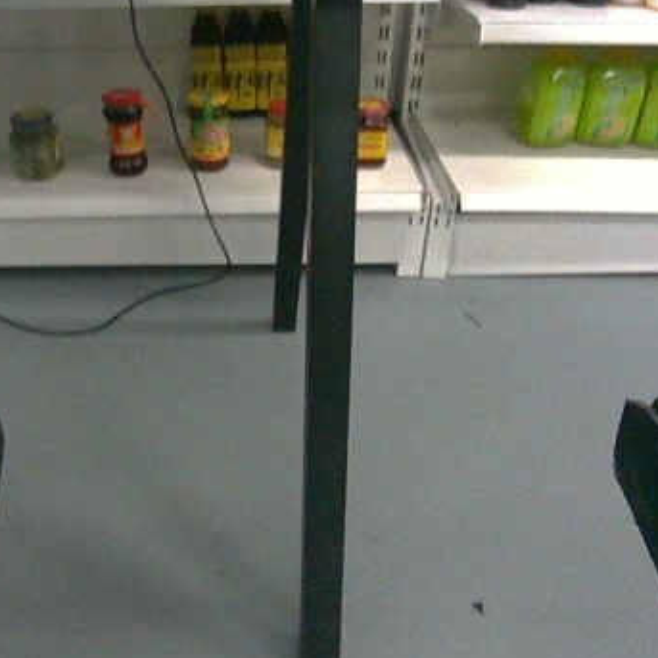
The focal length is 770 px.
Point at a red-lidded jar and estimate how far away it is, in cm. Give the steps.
Pixel: (119, 104)
Opposite edges: (123, 89), (126, 175)
Size in pixels = sqrt((126 - 123)^2 + (175 - 89)^2) = 86 px
Real size ≈ 14.4 cm
Distance = focal length * real size / size in pixels = 770 * 14.4 / 86 = 128.9 cm
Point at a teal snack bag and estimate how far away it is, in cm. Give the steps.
Pixel: (551, 96)
Opposite edges: (520, 91), (580, 102)
Size in pixels = sqrt((580 - 520)^2 + (102 - 91)^2) = 61 px
Real size ≈ 10.6 cm
Distance = focal length * real size / size in pixels = 770 * 10.6 / 61 = 133.8 cm
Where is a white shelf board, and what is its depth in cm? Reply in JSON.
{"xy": [520, 27], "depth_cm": 116.8}
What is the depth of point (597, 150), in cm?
140.1
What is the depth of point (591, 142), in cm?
141.8
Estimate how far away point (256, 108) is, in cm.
153.3
